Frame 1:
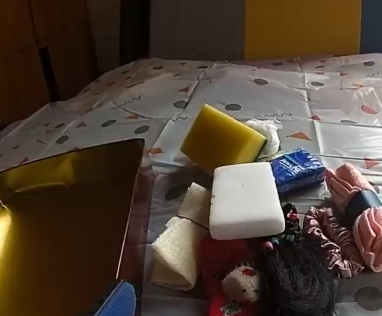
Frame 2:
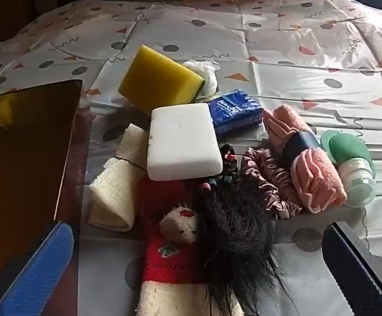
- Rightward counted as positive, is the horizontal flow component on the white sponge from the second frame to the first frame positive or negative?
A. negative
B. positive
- B
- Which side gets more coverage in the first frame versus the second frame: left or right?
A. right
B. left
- B
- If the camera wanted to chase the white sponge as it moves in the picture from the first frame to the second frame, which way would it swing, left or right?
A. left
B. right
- A
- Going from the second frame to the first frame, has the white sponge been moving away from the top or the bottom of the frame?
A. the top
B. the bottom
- A
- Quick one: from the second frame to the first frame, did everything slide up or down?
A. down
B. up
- A
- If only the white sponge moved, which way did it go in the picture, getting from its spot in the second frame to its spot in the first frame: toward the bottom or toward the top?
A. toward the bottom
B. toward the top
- A
